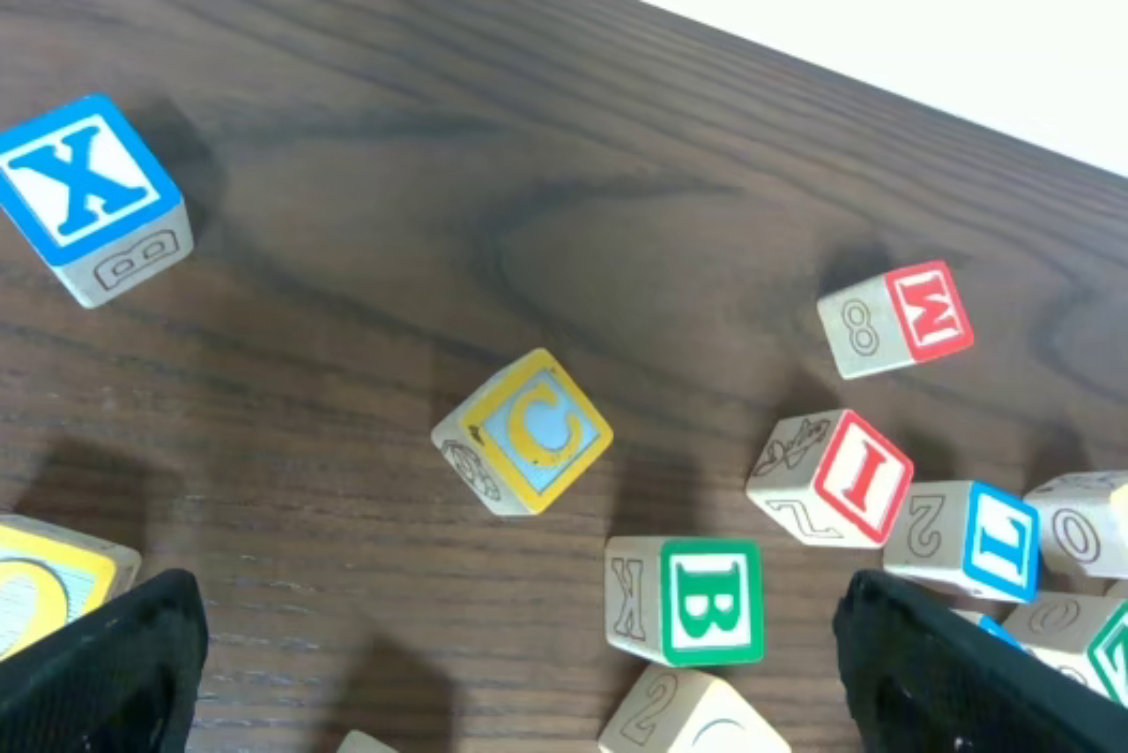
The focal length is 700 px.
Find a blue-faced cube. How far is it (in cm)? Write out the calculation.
Position in the image: (73, 176)
Edge pixels: (28, 240), (147, 151)
Size in the image = sqrt((147 - 28)^2 + (240 - 151)^2) = 149 px
Actual size ≈ 3.0 cm
Depth = focal length * actual size / size in the image = 700 * 3.0 / 149 = 14.1 cm
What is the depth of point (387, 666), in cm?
17.3
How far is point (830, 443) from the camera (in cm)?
19.8
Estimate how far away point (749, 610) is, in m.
0.177
